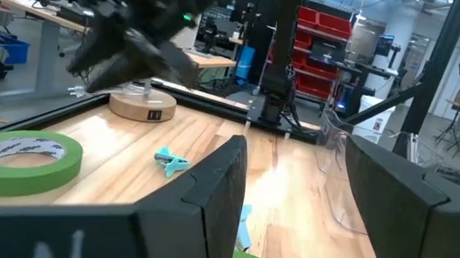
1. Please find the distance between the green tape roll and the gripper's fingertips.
The fingertips are 37.5 centimeters from the green tape roll.
